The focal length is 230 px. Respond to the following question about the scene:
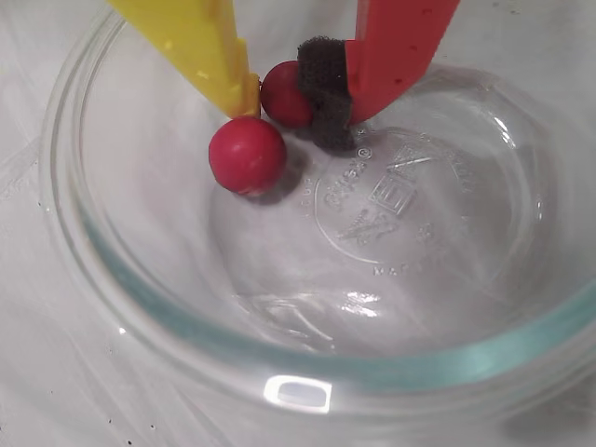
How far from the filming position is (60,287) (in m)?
0.11

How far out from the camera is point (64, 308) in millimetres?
107

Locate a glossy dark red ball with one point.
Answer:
(284,93)
